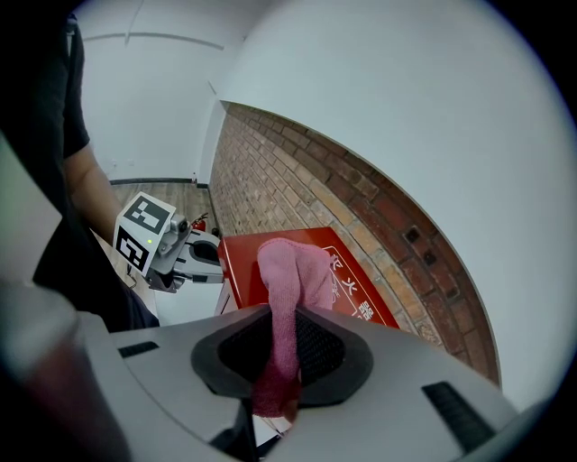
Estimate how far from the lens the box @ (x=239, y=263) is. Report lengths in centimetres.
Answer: 12.9 cm
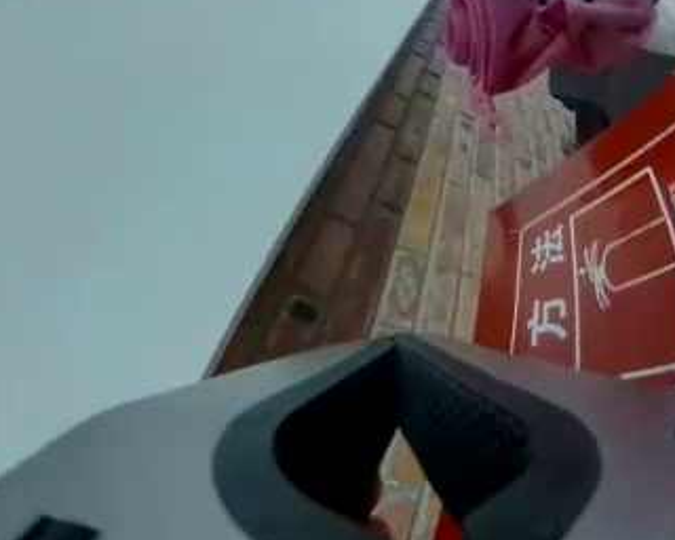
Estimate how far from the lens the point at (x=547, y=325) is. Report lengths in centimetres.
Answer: 13.0 cm
